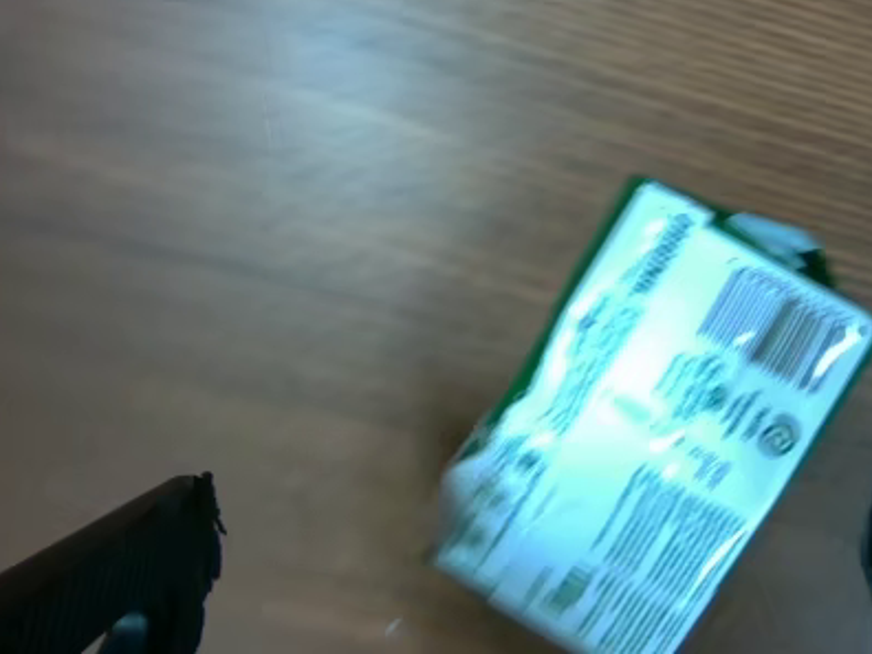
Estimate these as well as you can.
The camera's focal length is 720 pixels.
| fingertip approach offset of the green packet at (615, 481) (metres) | 0.03 |
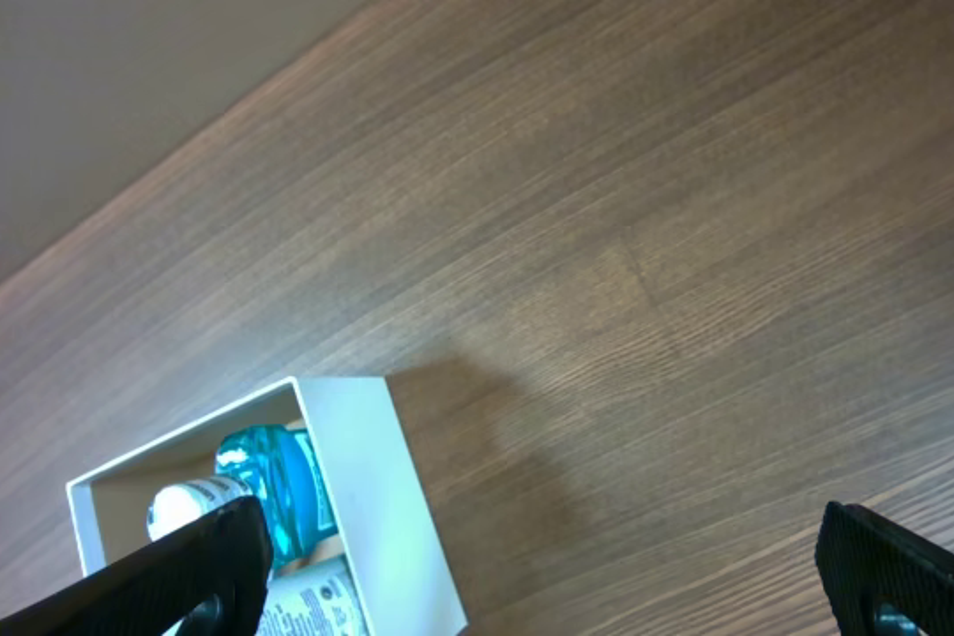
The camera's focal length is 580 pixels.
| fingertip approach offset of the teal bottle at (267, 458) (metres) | 0.17 |
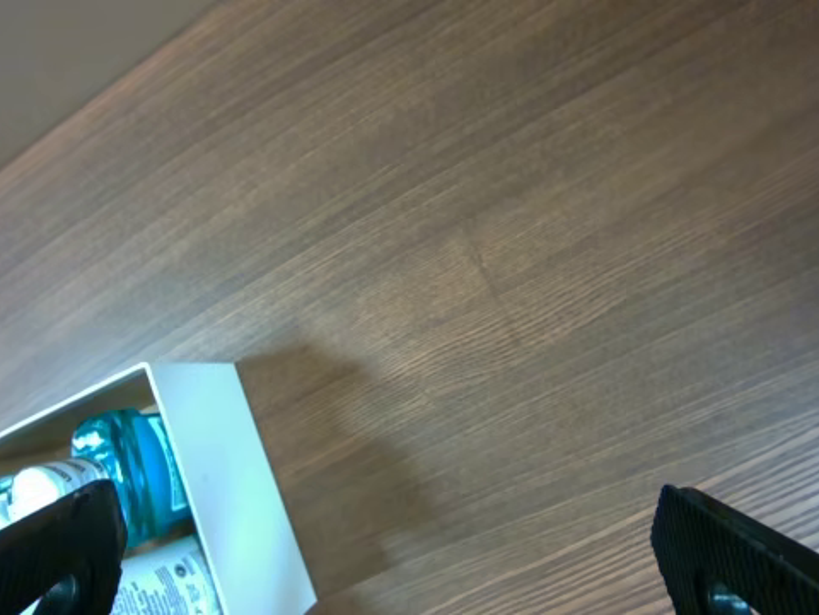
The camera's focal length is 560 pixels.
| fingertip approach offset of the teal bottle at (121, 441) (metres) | 0.17 |
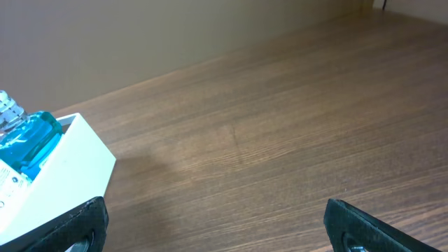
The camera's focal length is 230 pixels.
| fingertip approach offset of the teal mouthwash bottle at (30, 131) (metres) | 0.15 |
